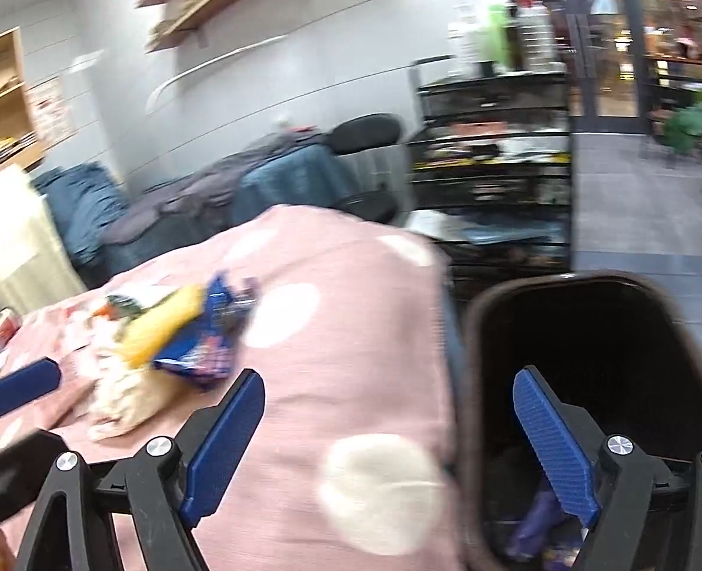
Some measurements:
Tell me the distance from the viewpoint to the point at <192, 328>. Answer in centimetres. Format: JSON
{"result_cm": 29.0}
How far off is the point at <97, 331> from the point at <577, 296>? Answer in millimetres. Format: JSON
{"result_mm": 534}
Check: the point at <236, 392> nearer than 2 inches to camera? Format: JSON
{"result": false}
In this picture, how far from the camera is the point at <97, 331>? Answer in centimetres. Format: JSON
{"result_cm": 34.6}
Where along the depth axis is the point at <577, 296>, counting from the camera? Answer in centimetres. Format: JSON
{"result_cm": 32.1}
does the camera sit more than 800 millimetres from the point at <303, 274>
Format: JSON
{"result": false}
